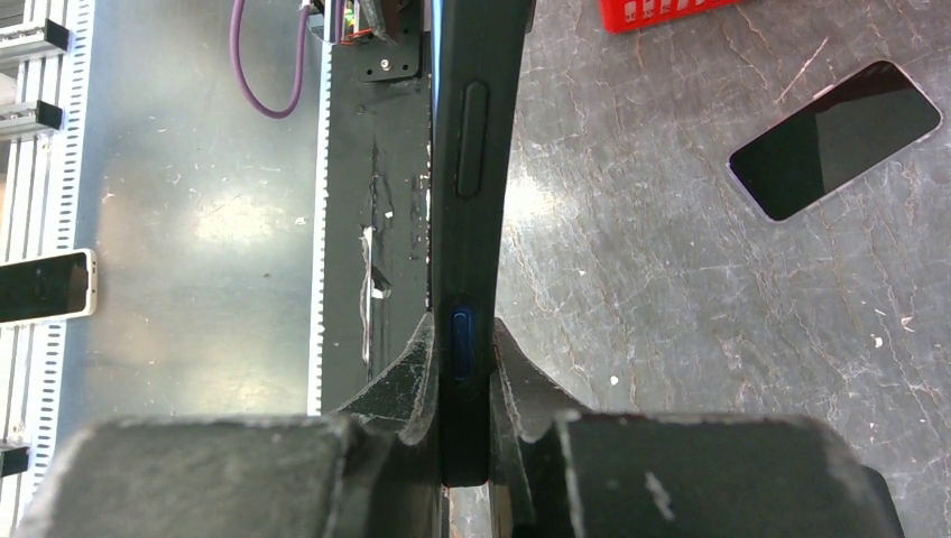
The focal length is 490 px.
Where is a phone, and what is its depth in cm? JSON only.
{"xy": [47, 285], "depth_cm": 58.0}
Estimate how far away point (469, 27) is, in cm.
6.6
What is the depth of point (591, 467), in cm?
3.4
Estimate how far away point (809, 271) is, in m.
0.392
